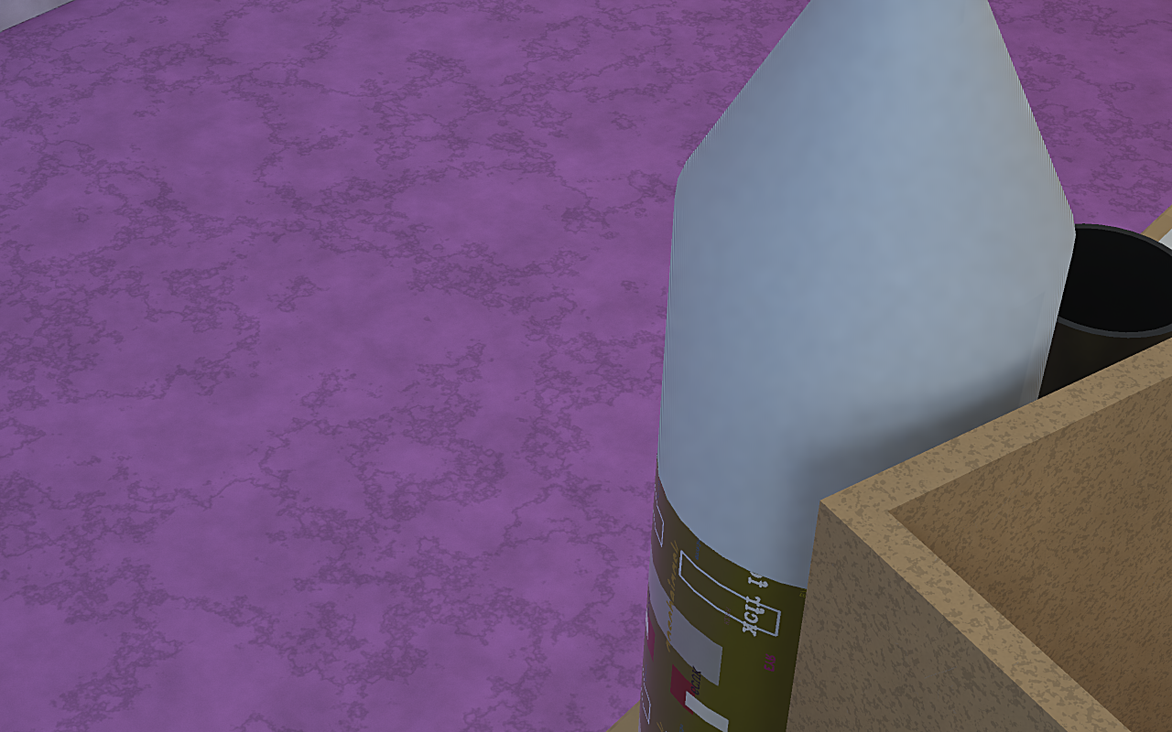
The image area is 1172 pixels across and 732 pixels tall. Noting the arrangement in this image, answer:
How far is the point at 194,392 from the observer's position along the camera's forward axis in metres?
1.755

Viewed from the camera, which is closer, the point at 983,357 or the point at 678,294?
the point at 983,357

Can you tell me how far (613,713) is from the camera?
146.2 centimetres

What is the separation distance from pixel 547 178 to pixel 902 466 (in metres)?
1.723

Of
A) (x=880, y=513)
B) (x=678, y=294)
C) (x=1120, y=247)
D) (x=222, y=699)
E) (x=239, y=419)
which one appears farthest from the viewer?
(x=239, y=419)

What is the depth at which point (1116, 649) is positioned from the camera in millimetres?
441

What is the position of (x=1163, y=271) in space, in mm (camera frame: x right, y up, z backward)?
(207, 34, -653)

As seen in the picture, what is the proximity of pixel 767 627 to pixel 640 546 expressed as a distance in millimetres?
1182

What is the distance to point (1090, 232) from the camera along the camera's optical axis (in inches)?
26.03

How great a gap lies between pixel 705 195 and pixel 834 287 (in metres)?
0.038

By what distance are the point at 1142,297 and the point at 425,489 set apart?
1063 millimetres

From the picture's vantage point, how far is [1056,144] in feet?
7.038

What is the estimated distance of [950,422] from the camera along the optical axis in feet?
1.273

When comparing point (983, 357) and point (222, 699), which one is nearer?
point (983, 357)

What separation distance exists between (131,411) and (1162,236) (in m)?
1.158

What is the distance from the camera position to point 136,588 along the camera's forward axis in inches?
61.17

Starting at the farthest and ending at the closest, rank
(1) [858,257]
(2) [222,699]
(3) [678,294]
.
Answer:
(2) [222,699] > (3) [678,294] > (1) [858,257]

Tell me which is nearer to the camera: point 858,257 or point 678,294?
point 858,257

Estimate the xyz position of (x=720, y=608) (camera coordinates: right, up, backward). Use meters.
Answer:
(0.032, -0.058, -0.436)

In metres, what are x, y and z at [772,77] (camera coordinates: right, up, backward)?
(0.039, 0.060, -0.378)

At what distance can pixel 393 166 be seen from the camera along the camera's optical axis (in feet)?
6.798

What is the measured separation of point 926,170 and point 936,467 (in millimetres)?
59

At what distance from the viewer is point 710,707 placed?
459 mm
